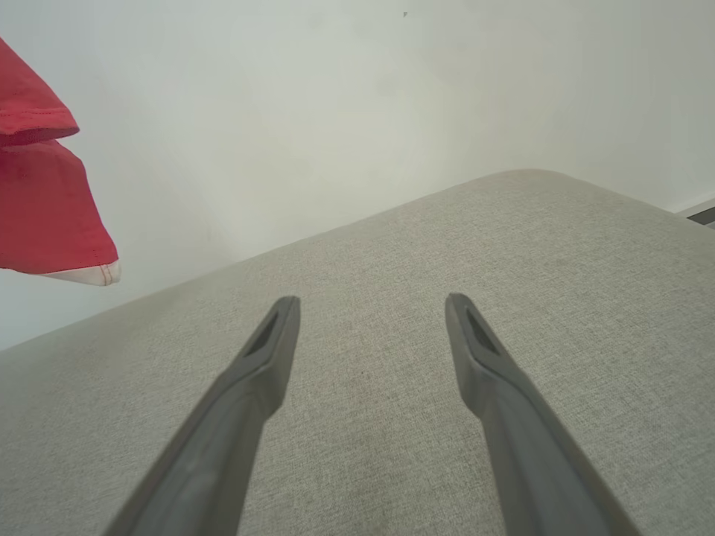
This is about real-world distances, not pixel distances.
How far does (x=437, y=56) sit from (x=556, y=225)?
364 mm

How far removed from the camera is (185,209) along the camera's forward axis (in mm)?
593

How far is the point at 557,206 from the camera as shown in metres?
0.346

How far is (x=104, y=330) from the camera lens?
0.385m

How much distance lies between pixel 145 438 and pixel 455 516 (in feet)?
0.641

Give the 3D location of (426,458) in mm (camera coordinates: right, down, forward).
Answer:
(34, 93, 169)

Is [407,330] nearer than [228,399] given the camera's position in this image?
No

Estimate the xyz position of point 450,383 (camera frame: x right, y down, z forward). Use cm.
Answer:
(5.4, 6.6, 20.0)

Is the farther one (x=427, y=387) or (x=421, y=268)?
(x=421, y=268)

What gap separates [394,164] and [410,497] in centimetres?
52.7

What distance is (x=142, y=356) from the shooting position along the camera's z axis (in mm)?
315

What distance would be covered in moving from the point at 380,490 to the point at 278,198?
0.509 m

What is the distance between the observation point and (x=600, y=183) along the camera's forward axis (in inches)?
26.09

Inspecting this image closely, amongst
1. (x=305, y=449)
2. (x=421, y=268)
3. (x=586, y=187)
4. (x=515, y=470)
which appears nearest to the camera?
(x=515, y=470)

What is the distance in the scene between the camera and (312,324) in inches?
11.07

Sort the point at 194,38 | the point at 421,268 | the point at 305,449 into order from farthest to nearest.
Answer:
the point at 194,38, the point at 421,268, the point at 305,449

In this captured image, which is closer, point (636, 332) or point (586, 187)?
point (636, 332)

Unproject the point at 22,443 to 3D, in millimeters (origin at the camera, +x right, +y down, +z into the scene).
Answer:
(-242, 126, 261)

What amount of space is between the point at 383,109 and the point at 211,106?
0.246 metres

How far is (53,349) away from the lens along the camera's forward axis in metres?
0.385

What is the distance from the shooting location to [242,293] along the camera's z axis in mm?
363

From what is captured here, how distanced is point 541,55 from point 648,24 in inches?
7.34

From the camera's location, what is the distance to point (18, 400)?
315 millimetres
